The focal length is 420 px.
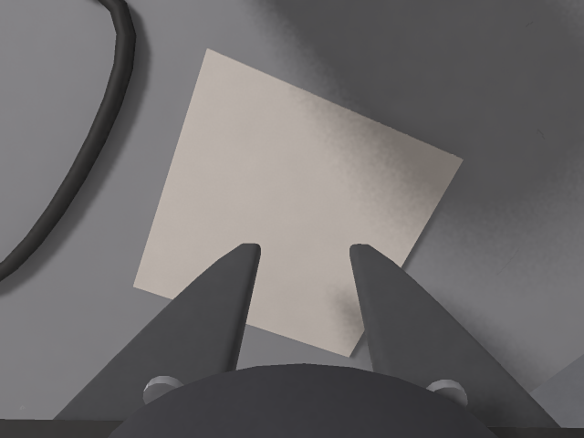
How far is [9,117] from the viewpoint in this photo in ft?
0.517

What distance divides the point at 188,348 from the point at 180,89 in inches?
4.05

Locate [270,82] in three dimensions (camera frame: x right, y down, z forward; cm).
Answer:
(-0.8, -4.9, 15.0)

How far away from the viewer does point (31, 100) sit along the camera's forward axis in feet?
0.510

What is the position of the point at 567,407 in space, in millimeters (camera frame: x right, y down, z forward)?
(894, 612, 1351)

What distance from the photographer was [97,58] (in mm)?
150

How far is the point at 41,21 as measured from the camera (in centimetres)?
14.5

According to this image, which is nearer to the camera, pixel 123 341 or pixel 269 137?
pixel 269 137

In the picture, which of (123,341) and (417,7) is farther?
(123,341)

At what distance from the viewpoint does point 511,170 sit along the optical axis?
0.545 ft

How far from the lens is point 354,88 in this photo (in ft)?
0.505

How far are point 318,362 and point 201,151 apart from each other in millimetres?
115

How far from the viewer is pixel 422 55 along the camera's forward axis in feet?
0.491

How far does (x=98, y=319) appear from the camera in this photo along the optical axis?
0.193 m

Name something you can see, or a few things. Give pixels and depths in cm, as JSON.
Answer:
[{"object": "tile", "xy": [288, 199], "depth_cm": 16.7}]

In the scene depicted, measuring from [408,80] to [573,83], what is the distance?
6.1cm

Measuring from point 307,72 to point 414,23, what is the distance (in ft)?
0.133
